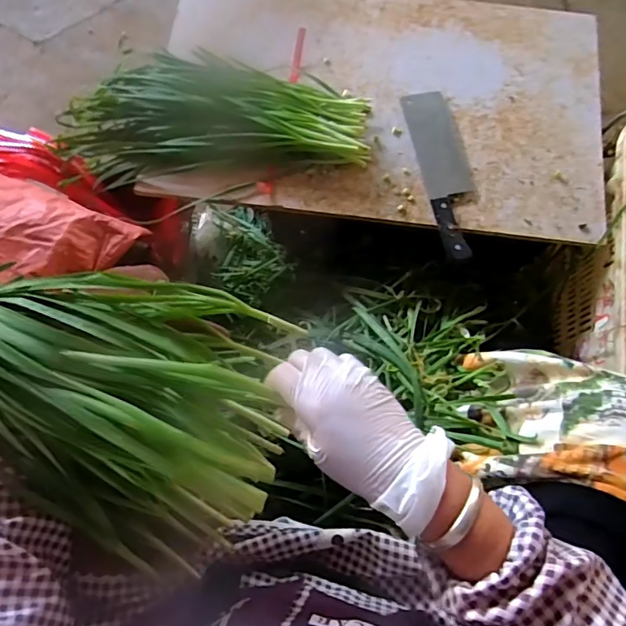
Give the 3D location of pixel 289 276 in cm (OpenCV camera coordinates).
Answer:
(-4.0, -6.0, 82.2)

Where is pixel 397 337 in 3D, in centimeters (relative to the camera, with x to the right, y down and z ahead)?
(11.3, 3.3, 66.0)

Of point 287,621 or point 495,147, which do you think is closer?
point 287,621

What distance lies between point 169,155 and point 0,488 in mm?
492

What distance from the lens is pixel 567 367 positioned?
21.60 inches

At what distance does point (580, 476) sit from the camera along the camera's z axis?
447 millimetres

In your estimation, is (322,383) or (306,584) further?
(306,584)

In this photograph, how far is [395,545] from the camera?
0.45 meters

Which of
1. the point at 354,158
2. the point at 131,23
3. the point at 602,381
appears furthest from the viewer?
the point at 131,23

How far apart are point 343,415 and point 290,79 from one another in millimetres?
580

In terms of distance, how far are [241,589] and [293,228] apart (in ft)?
1.99

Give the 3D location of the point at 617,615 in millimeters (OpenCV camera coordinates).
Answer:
(194, 193, 314)

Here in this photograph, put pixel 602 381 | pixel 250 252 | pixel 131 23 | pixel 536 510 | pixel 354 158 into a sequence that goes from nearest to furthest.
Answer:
pixel 536 510 < pixel 602 381 < pixel 354 158 < pixel 250 252 < pixel 131 23

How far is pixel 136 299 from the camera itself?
40.6 cm

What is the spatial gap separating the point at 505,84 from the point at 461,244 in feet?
0.95

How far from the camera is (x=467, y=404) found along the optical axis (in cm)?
59.2

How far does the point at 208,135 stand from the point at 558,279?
0.60m

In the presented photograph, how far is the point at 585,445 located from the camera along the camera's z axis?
18.04 inches

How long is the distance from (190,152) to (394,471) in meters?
0.56

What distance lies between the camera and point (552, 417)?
0.50 meters

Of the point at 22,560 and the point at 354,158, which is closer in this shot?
the point at 22,560

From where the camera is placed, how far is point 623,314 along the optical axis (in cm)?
60.3

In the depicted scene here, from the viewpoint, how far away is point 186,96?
71.2cm
